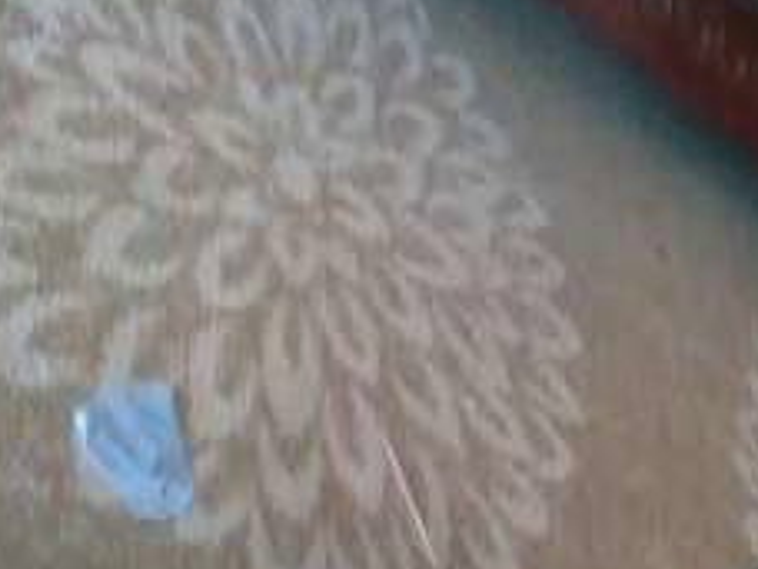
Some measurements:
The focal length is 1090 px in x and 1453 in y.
What's the grasp width for the small blue scrap at (131, 444)?
(A) 48 millimeters
(B) 22 millimeters
Answer: (A) 48 millimeters
What's the depth to the small blue scrap at (131, 444)?
(A) 497 millimeters
(B) 232 millimeters
Answer: (A) 497 millimeters
